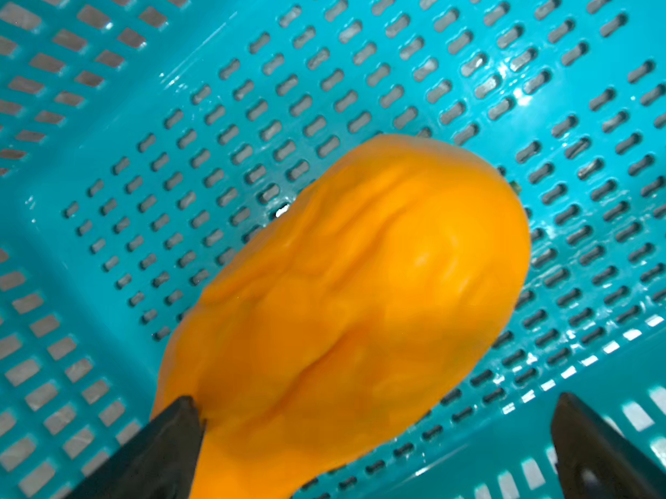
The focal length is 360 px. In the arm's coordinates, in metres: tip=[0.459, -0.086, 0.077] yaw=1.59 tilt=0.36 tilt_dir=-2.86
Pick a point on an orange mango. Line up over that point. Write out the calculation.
Orange mango: at (348, 327)
Where the gripper would land: (378, 413)
Offset right in the picture ≈ -0.007 m
Offset up in the picture ≈ 0.024 m
Picture right, in the arm's axes = (cos(yaw), sin(yaw)) = (cos(1.59), sin(1.59)) = (-0.019, 1.000)
Picture up, in the arm's axes = (-sin(yaw), cos(yaw)) = (-1.000, -0.019)
Move = offset right × picture right + offset up × picture up = -0.007 × (-0.019, 1.000) + 0.024 × (-1.000, -0.019) = (-0.024, -0.007) m
Target = tip + move = (0.459, -0.086) + (-0.024, -0.007) = (0.435, -0.093) m
Distance to move = √((-0.024)² + (-0.007)²) = 0.025 m
Lined up already (within 0.02 m)? 0.025 ≥ 0.02, so no
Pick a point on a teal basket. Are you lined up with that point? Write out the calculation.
Teal basket: at (37, 30)
Where the gripper would land: (378, 413)
Offset right in the picture ≈ -0.100 m
Offset up in the picture ≈ 0.097 m
Picture right, in the arm's axes = (cos(yaw), sin(yaw)) = (cos(1.59), sin(1.59)) = (-0.019, 1.000)
Picture up, in the arm's axes = (-sin(yaw), cos(yaw)) = (-1.000, -0.019)
Move = offset right × picture right + offset up × picture up = -0.100 × (-0.019, 1.000) + 0.097 × (-1.000, -0.019) = (-0.095, -0.102) m
Target = tip + move = (0.459, -0.086) + (-0.095, -0.102) = (0.364, -0.188) m
Distance to move = √((-0.095)² + (-0.102)²) = 0.139 m
Lined up (within 0.02 m)? 0.139 ≥ 0.02, so no
